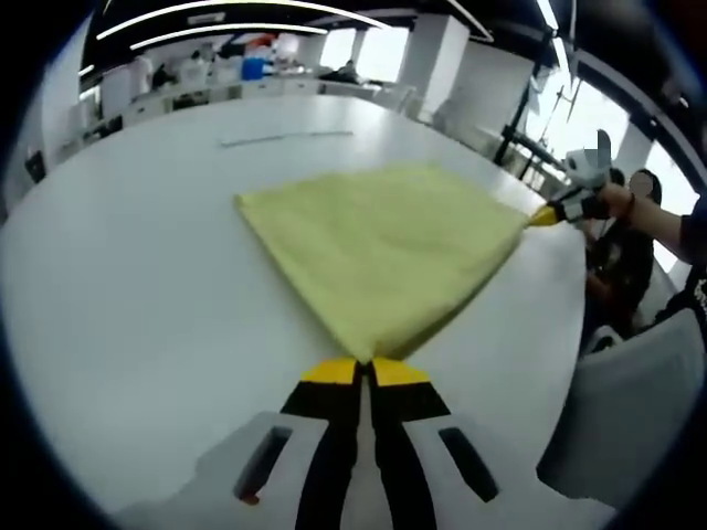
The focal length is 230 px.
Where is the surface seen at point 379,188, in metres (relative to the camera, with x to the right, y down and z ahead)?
(0.021, -0.088, 0.280)

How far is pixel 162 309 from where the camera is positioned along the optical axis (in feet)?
0.394

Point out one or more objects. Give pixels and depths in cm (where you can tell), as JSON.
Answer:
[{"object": "pale yellow garment", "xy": [381, 248], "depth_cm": 19.8}, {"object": "large white table", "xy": [133, 298]}]

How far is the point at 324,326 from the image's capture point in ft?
0.478

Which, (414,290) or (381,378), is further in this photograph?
(414,290)

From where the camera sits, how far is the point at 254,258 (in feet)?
0.566

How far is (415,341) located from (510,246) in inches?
8.47

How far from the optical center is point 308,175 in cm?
28.3

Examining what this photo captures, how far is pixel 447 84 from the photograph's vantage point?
325.5 centimetres

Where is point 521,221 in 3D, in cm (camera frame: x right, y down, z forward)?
(26.4, -6.4, 31.9)

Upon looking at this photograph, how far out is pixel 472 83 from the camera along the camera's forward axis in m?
3.249

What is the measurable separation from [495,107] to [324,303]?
16.106 ft

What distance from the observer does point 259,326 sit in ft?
0.444

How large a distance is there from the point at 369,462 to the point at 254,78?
2.556m

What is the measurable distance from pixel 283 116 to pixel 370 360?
0.610 meters

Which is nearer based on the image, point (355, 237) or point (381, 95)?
point (355, 237)

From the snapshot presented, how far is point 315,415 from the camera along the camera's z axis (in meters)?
0.067

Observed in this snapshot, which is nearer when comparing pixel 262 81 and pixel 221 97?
pixel 262 81
